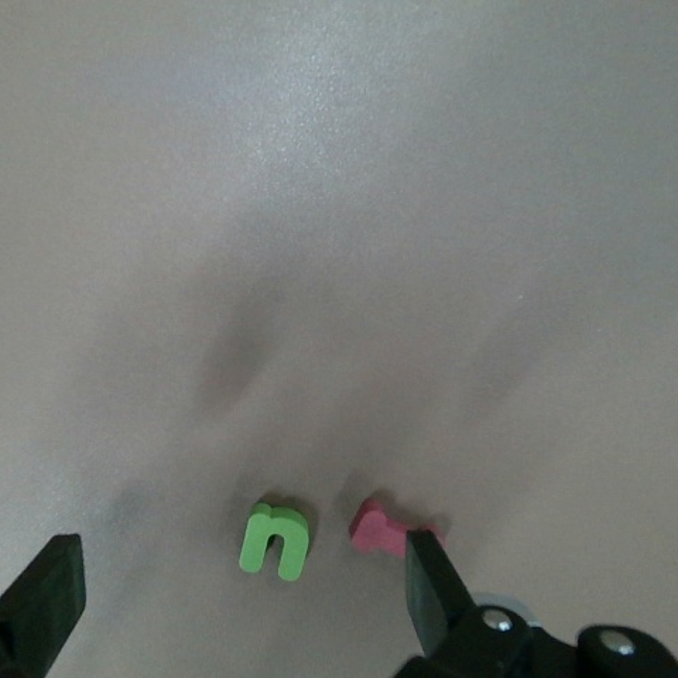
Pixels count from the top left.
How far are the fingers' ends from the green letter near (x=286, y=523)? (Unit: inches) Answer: 1.4 in
